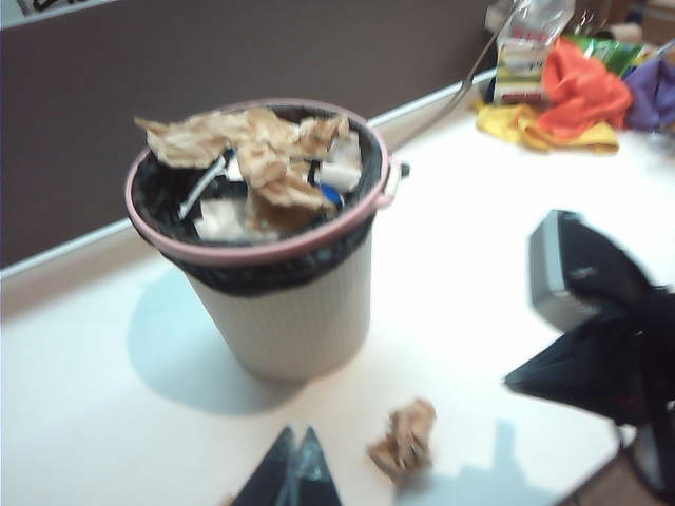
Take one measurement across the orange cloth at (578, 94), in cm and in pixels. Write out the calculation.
Physical span ≈ 16.2 cm
Opposite edges: (544, 82), (625, 112)
Span in pixels = √((625 - 544)² + (112 - 82)²) = 86 px
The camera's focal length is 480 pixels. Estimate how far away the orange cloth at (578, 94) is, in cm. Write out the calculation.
Depth = focal length · physical span / span in pixels = 480 · 16.2 / 86 = 90.4 cm
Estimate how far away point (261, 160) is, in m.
0.428
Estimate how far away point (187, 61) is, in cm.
69.7
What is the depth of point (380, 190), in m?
0.423
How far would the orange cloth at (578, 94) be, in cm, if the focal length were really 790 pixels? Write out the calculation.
Depth = focal length · physical span / span in pixels = 790 · 16.2 / 86 = 148.8 cm
